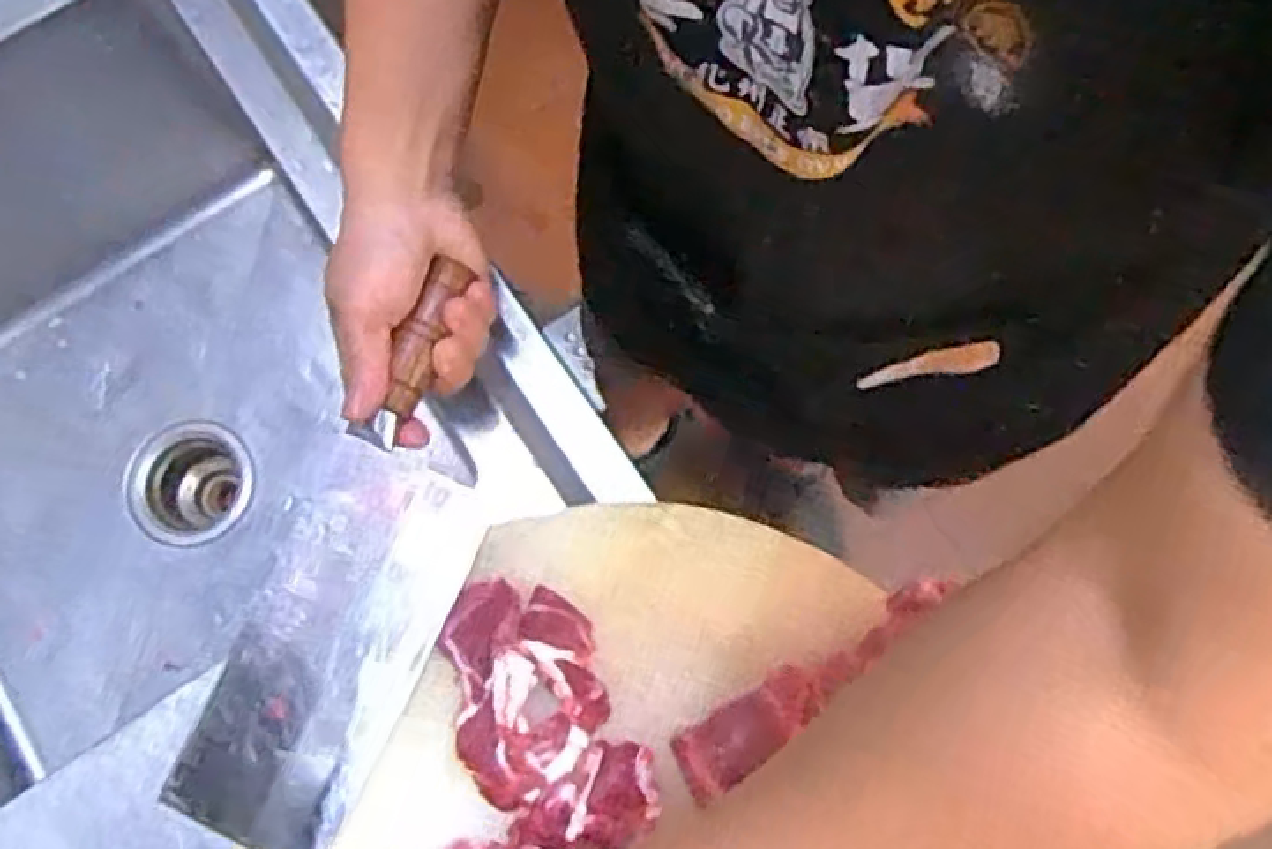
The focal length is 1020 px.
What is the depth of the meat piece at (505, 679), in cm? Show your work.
Edges: (503, 578), (503, 809)
Physical span ≈ 11.4 cm
Span in the image = 809 − 578 = 231 px
Distance from the camera = focal length × physical span ÷ span in the image = 1020 × 11.4 ÷ 231 = 50.3 cm
